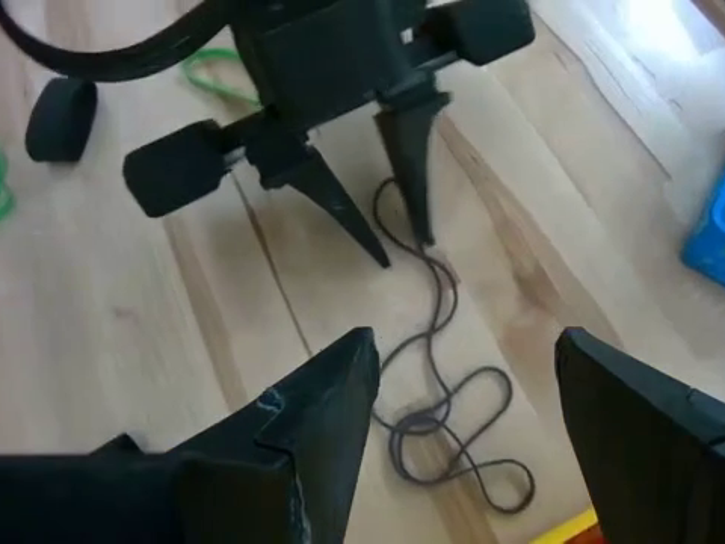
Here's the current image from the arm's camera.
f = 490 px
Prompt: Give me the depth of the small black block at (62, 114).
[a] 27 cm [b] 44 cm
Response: a

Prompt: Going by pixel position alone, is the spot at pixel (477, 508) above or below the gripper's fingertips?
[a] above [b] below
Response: b

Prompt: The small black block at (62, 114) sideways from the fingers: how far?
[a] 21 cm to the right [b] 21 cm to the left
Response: b

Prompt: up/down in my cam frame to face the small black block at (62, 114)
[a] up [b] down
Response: a

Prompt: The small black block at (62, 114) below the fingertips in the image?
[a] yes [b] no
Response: b

